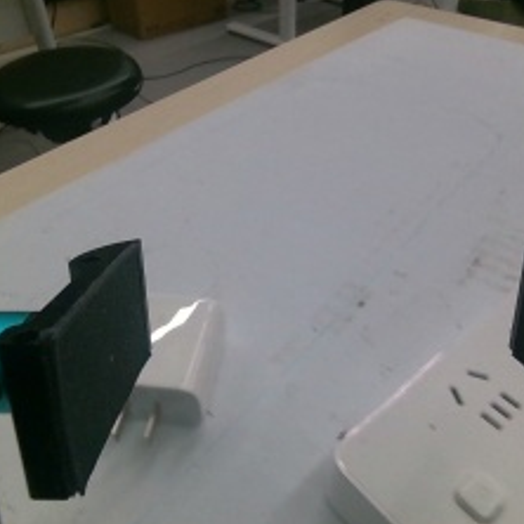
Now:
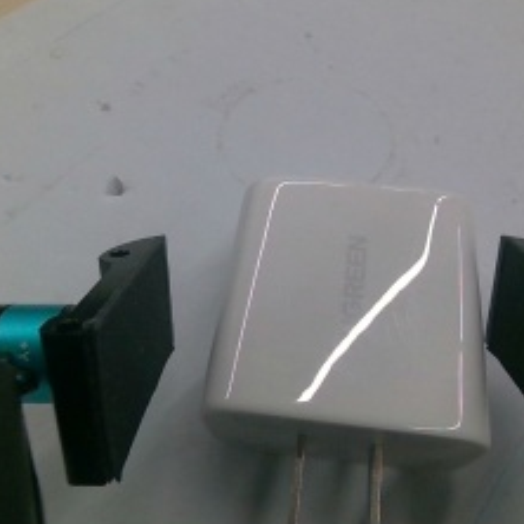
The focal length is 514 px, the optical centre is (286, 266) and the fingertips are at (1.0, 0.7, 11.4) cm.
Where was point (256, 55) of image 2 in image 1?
[155, 232]
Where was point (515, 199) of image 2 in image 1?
[273, 307]
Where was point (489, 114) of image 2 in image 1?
[273, 263]
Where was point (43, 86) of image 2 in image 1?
[36, 247]
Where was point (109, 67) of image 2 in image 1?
[75, 238]
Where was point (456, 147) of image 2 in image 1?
[250, 280]
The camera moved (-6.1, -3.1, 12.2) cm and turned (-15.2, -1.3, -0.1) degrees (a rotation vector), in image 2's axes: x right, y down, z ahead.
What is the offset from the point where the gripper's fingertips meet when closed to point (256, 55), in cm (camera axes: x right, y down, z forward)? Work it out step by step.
Match in image 1: (155, 232)
Lens distortion: small
With the camera's turn undone = (155, 232) rotated by (15.2, 1.3, 0.1) degrees = (161, 90)
Disparity in x = 161 - 256 = -95 px
Pixels from centre = 161 - 286 = -125 px
Depth = (focal length * move right - pixels from centre * move ahead) / disparity = (514 * (-6.1) - (-125) * 12.2) / (-95) = (-3135.4 - (-1525)) / (-95) = -1610.4 / (-95) = 17.0 cm
Right of the camera = (x - centre x) * depth / focal length = (256 - 286) * 17.0 / 514 = -1.0 cm
Down from the camera = (y - centre y) * depth / focal length = (55 - 266) * 17.0 / 514 = -7.0 cm
Offset = (right, down, depth) - fingertips = (-1.0, -7.0, 17.0) - (1.0, 0.7, 11.4) = (-2.0, -7.7, 5.6) cm
Between the fingers? no
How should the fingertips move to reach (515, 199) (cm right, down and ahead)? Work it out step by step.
Match in image 1: (273, 307)
Lens distortion: small
With the camera's turn undone = (273, 307) rotated by (15.2, 1.3, 0.1) degrees = (285, 169)
Disparity in x = 285 - 515 = -230 px
Pixels from centre = 285 - 286 = -1 px
Depth = (focal length * move right - pixels from centre * move ahead) / disparity = (514 * (-6.1) - (-1) * 12.2) / (-230) = (-3135.4 - (-12.2)) / (-230) = -3123.2 / (-230) = 13.6 cm
Right of the camera = (x - centre x) * depth / focal length = (515 - 286) * 13.6 / 514 = 6.1 cm
Down from the camera = (y - centre y) * depth / focal length = (199 - 266) * 13.6 / 514 = -1.8 cm
Offset = (right, down, depth) - fingertips = (6.1, -1.8, 13.6) - (1.0, 0.7, 11.4) = (5.1, -2.5, 2.2) cm
Between the fingers? no
